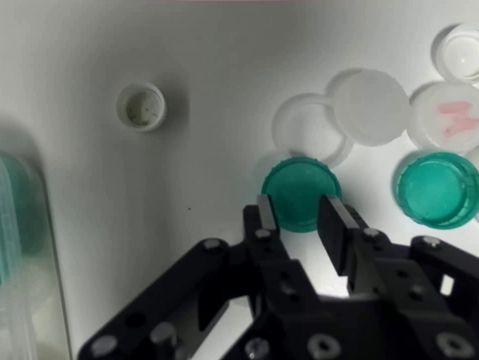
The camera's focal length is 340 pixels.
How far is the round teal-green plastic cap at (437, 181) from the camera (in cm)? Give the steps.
Actual size: about 4.1 cm
Opposite edges: (434, 153), (443, 229)
Apparent size = sqrt((443 - 434)^2 + (229 - 153)^2) = 77 px
Depth = focal length * actual size / apparent size = 340 * 4.1 / 77 = 18.1 cm
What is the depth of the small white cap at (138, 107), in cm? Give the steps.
Actual size: about 2.9 cm
Opposite edges: (116, 107), (166, 107)
Apparent size = 166 - 116 = 50 px
Depth = focal length * actual size / apparent size = 340 * 2.9 / 50 = 19.7 cm
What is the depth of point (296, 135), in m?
0.192
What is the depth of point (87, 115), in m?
0.197
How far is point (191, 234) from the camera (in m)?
0.193
